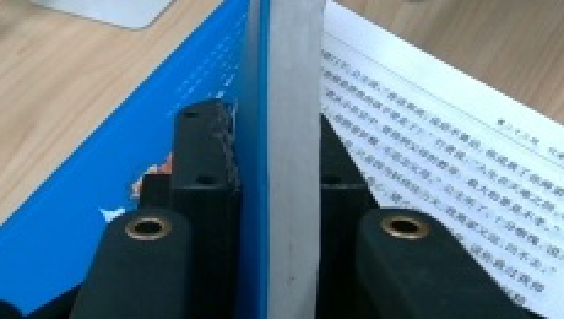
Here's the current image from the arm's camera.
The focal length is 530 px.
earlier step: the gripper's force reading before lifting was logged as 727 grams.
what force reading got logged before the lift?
727 grams
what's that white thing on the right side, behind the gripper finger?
a page of printed text
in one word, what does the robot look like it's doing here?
gripping
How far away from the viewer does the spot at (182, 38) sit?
Looking through the camera, the spot at (182, 38) is about 31.3 cm away.
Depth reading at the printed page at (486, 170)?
From where the picture was taken, the printed page at (486, 170) is about 18.5 cm away.
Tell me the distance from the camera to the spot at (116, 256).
In camera coordinates, the spot at (116, 256) has a depth of 6.8 cm.
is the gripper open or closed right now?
it's closed around something held upright between its fingers.
